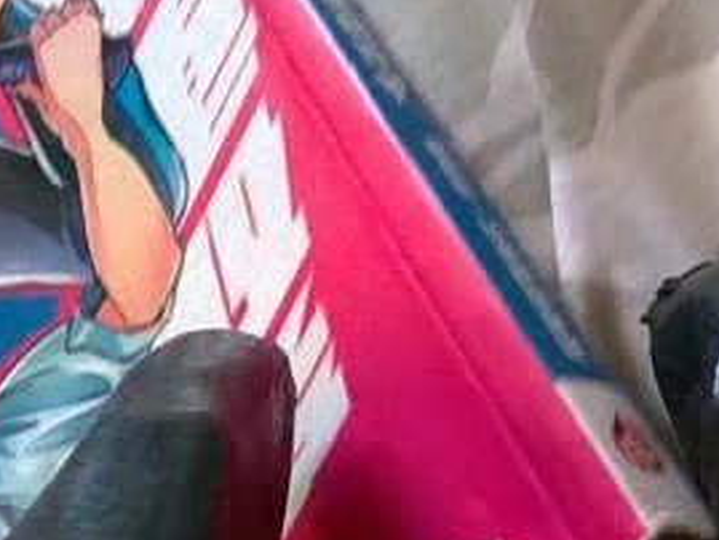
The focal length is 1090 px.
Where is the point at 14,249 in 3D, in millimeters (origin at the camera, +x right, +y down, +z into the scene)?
(-54, -3, 177)

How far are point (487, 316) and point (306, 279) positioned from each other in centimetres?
3.7

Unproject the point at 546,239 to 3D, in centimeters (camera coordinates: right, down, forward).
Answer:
(1.9, -0.3, 10.8)

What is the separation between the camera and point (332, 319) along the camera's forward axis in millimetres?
111

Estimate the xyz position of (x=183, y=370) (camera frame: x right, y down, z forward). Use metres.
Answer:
(-0.016, 0.009, 0.096)

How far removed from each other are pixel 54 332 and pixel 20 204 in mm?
27

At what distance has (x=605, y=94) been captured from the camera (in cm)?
10.9

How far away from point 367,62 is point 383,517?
0.177 feet

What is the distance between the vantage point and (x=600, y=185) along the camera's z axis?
0.107 m

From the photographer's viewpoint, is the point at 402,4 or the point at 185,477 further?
the point at 402,4

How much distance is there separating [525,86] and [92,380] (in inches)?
2.94

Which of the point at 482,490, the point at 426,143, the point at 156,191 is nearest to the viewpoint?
the point at 482,490

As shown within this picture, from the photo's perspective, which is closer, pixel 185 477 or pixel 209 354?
pixel 185 477

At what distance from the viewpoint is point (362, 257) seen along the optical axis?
0.362 ft

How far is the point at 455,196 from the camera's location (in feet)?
0.347

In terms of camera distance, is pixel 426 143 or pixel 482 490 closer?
pixel 482 490

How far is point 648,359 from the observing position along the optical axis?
3.91 inches

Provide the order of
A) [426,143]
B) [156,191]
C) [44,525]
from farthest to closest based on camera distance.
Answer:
[156,191], [426,143], [44,525]

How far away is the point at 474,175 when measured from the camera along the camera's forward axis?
114mm

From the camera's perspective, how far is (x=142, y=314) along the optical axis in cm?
15.1

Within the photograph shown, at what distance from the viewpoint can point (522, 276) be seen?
98 millimetres

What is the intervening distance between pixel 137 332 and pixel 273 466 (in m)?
0.055

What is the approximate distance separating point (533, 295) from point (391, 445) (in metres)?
0.019
